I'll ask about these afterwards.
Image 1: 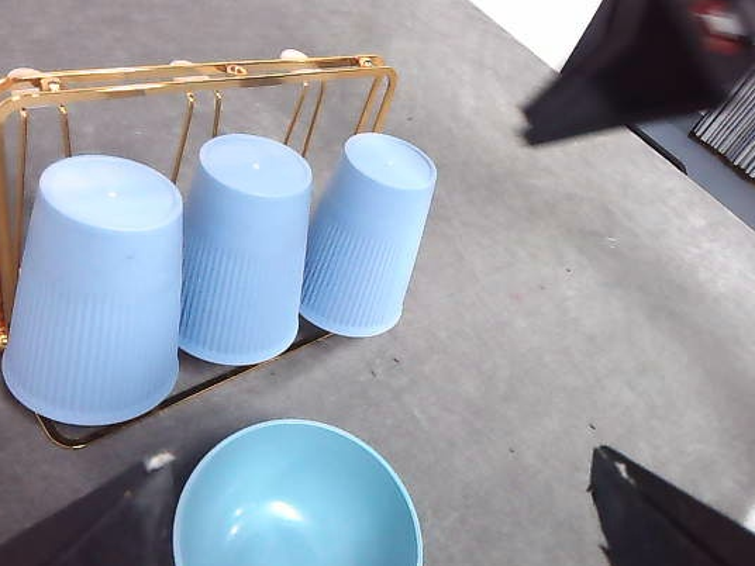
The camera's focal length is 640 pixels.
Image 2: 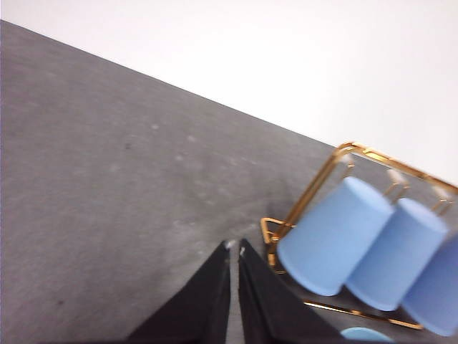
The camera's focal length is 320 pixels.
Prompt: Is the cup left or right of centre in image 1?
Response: left

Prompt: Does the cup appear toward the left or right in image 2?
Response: right

